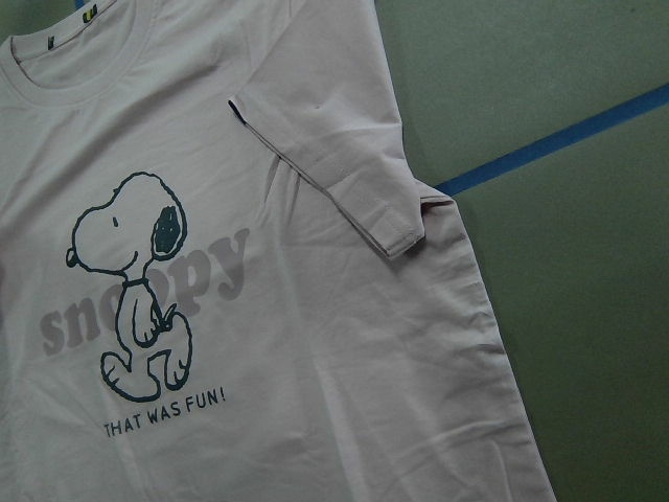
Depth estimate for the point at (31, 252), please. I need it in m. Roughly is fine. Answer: 0.42 metres.
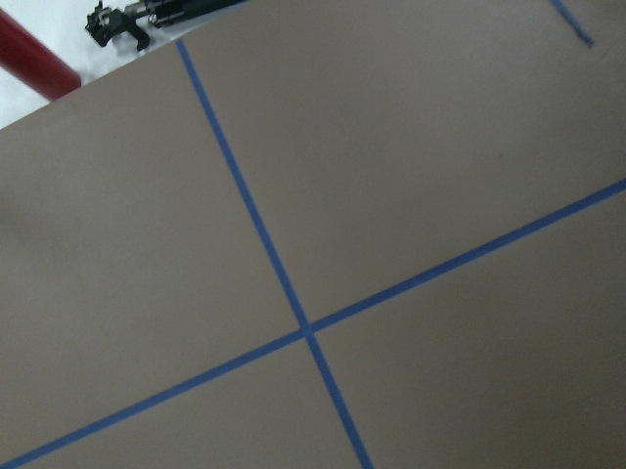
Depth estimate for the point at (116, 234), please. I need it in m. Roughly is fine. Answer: 0.51 metres.
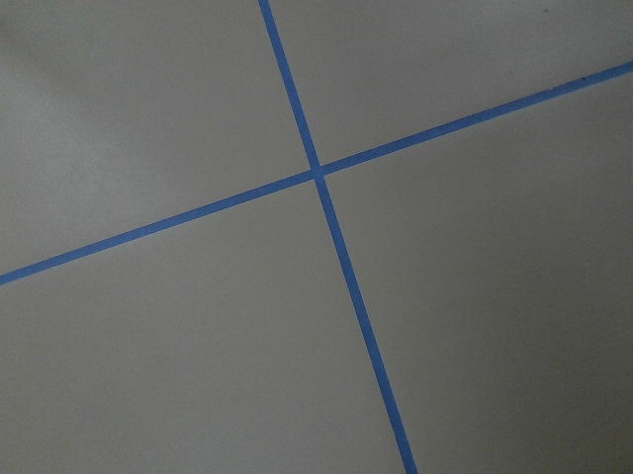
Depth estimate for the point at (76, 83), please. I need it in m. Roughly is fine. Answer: 0.50 metres.
